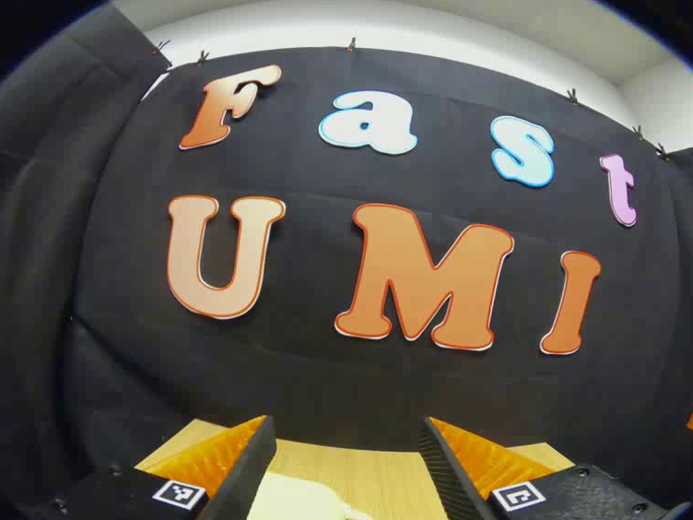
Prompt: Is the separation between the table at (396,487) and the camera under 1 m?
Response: yes

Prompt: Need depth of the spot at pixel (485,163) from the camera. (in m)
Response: I'd estimate 0.640 m.

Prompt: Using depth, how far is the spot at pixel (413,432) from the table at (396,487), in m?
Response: ~0.176 m

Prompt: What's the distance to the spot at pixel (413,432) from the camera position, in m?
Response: About 0.608 m from the camera.

